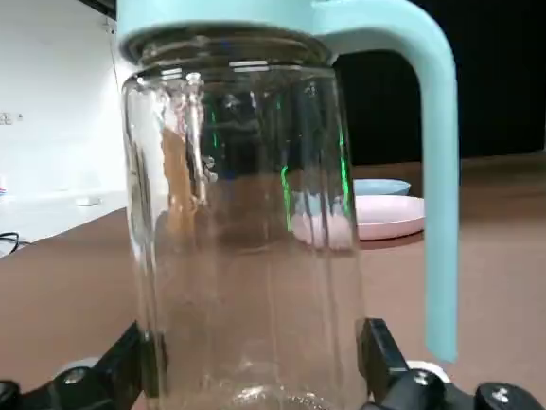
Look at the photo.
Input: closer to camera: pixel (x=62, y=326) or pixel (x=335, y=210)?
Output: Pixel (x=335, y=210)
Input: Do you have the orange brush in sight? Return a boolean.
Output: False
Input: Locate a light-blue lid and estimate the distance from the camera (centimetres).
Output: (x=223, y=6), 9.5 centimeters
